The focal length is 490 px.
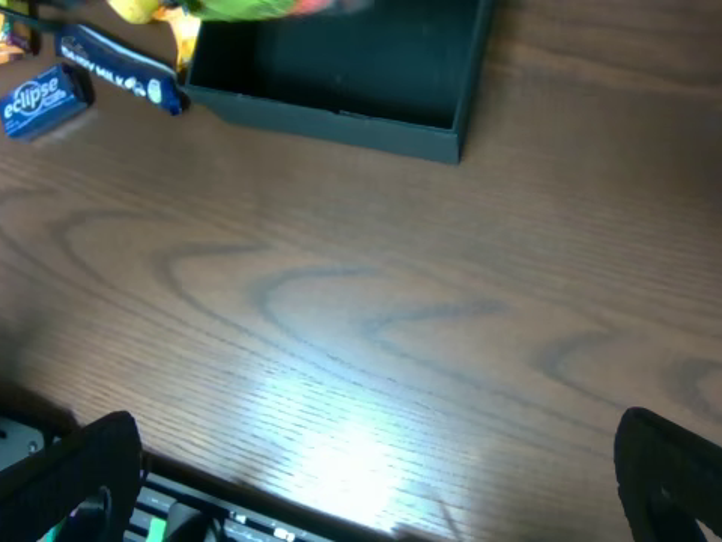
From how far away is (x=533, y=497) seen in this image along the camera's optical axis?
365 mm

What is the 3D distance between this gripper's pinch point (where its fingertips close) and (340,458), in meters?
0.323

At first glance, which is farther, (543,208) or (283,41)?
(283,41)

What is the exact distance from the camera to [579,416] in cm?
36.1

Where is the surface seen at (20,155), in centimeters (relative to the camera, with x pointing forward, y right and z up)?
(46.7, -32.5, 11.0)

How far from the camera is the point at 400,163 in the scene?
1.296 feet

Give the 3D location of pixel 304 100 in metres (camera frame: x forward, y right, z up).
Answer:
(0.412, -0.047, 0.144)

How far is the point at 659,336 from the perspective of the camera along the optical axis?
0.352 meters

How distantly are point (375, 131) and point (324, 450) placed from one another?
254mm

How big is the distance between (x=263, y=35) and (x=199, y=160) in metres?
0.121

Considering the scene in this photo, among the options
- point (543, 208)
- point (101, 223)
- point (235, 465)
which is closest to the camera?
point (543, 208)

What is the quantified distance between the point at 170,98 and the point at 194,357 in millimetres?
220

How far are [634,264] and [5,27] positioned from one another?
56.9cm

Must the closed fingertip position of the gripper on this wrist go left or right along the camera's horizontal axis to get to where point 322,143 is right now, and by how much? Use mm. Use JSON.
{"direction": "left", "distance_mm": 33}

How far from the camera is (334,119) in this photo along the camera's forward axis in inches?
13.44

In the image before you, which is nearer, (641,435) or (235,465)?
(641,435)

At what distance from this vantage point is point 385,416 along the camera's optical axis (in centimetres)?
39.0

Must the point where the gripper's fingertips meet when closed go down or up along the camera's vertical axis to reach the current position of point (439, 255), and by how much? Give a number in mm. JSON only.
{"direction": "up", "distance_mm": 47}

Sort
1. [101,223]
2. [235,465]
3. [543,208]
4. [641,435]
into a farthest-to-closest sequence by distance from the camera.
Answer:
[101,223] → [235,465] → [543,208] → [641,435]

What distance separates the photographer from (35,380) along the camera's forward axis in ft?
1.496

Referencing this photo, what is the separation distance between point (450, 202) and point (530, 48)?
0.443ft

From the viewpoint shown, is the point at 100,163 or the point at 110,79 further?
the point at 100,163

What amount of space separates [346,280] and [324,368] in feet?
0.242

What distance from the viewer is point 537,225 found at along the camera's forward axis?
1.219ft

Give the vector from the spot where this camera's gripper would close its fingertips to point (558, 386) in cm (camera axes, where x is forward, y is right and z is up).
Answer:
(27.0, 14.8, -5.2)

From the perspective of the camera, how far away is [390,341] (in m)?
0.391

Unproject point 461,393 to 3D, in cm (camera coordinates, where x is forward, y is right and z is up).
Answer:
(37.9, 7.8, -9.5)
